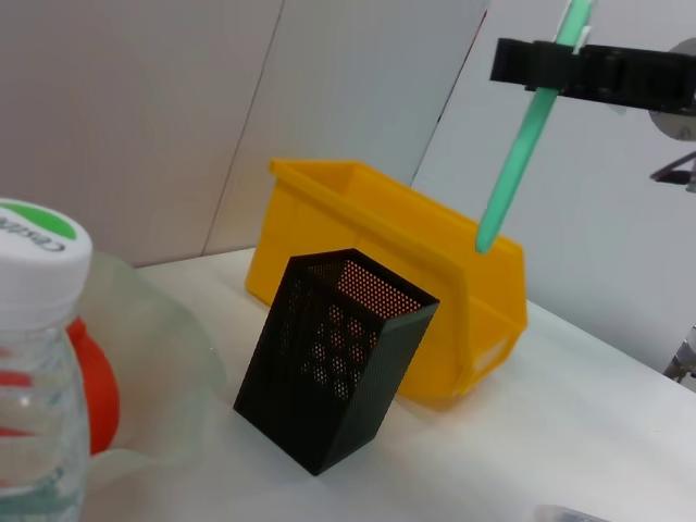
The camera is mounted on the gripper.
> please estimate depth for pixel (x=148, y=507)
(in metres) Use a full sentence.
The range from the camera to pixel (x=148, y=507) is 0.326 m.
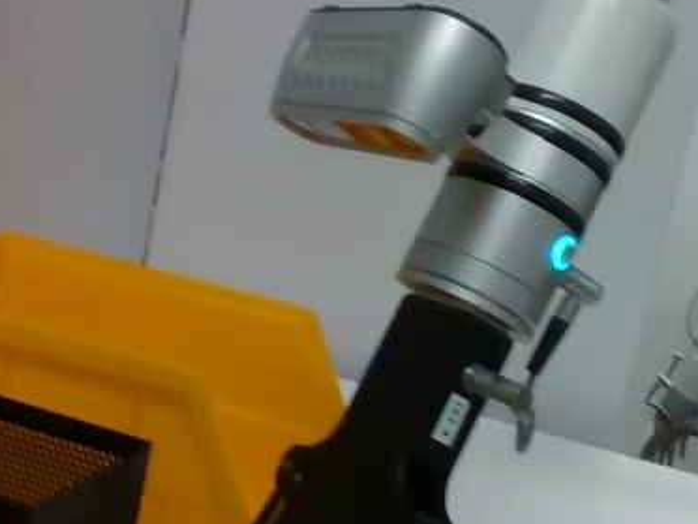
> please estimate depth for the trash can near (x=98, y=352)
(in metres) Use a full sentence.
The range from the camera to the trash can near (x=98, y=352) is 0.469 m.
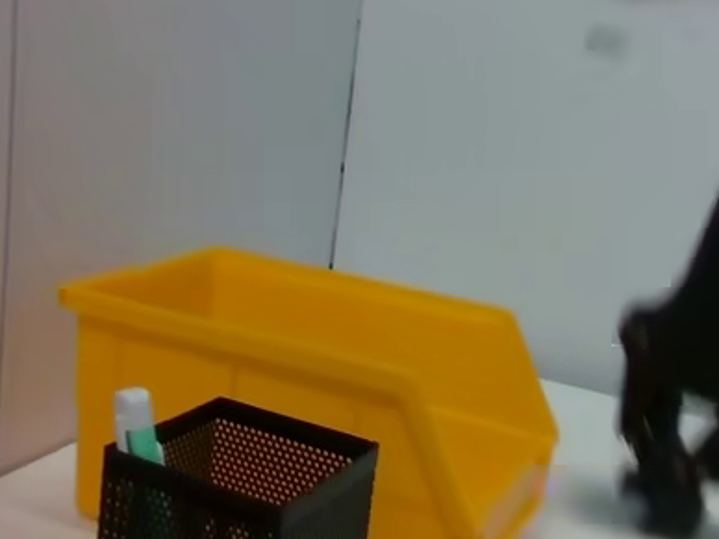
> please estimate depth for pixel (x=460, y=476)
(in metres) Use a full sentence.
The range from the camera to pixel (x=460, y=476) is 0.593 m.
